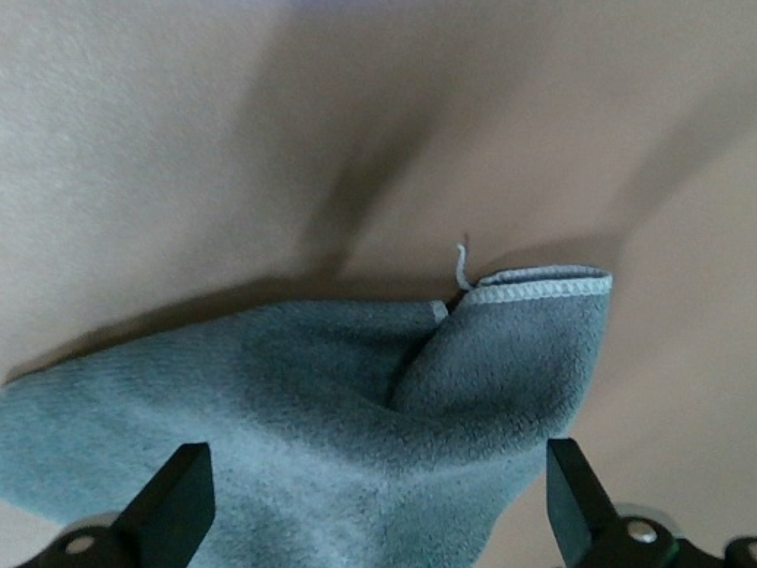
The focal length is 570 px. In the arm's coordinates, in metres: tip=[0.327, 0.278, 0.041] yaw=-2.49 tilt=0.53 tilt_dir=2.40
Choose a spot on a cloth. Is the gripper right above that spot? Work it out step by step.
Cloth: pixel (374, 475)
Spot straight below the gripper: (380, 427)
Error right in the picture ~ -0.003 m
Error up in the picture ~ -0.012 m
Picture right, in the arm's axes = (cos(yaw), sin(yaw)) = (cos(-2.49), sin(-2.49)) = (-0.795, -0.606)
Picture up, in the arm's axes = (-sin(yaw), cos(yaw)) = (0.606, -0.795)
Move = error right * picture right + error up * picture up = -0.003 * (-0.795, -0.606) + (-0.012) * (0.606, -0.795) = (-0.005, 0.011) m
New position = tip + move = (0.327, 0.278) + (-0.005, 0.011) = (0.322, 0.289) m
Length of the move = sqrt((-0.005)**2 + 0.011**2) = 0.012 m
Lined up (within 0.02 m)? 0.012 < 0.02, so yes
